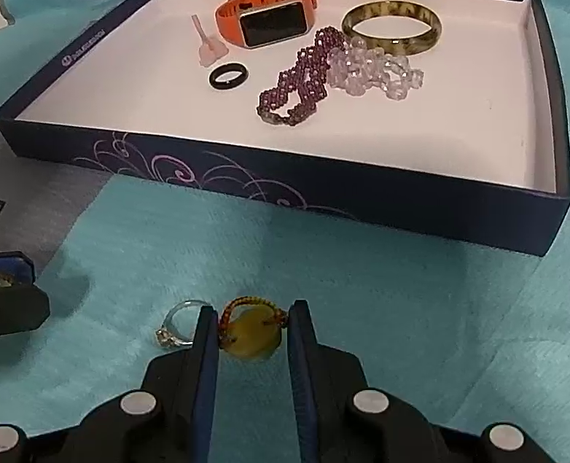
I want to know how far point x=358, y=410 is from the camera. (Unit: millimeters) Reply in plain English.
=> Roughly 77 millimetres.
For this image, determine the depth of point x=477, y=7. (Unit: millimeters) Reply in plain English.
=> 241 millimetres from the camera.
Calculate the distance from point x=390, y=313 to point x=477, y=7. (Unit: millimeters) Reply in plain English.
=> It's about 214 millimetres.
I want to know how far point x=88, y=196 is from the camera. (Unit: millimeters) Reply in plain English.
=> Roughly 208 millimetres.
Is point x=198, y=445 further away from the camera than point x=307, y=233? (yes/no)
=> no
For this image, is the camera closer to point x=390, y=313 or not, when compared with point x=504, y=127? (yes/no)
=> yes
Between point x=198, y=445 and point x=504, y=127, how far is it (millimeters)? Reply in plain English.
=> About 184 millimetres, straight-line.
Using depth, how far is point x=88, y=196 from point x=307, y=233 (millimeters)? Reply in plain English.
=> Looks like 115 millimetres.
